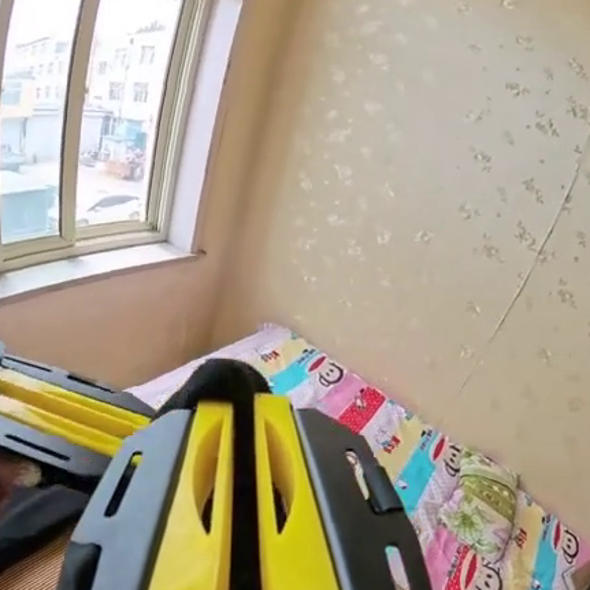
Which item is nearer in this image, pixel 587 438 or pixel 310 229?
pixel 587 438

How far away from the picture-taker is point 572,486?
1.269m

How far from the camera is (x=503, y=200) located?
1.378 meters

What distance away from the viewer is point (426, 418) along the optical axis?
164.3cm

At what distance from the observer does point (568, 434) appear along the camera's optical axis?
50.57 inches

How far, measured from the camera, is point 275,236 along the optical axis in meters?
1.981

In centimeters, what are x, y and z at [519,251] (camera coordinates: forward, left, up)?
(136.5, -84.5, 20.6)

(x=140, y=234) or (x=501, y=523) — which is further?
(x=140, y=234)

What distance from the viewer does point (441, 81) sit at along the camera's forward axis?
1434 millimetres

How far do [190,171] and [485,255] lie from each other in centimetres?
134.0

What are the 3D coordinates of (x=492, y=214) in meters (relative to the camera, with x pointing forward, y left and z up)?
(1.411, -0.751, 0.340)

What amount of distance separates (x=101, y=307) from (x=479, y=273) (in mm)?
1567

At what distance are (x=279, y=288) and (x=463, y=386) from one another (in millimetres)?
1011

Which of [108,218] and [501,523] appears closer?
[501,523]

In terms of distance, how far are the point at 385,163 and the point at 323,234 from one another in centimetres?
43.3

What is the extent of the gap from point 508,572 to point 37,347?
6.587 ft

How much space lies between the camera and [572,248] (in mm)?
1248

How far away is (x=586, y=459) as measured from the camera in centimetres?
124.0

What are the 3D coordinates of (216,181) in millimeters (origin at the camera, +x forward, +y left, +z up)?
(1841, 359, 559)

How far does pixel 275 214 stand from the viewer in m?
1.962

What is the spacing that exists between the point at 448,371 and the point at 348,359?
0.485 metres
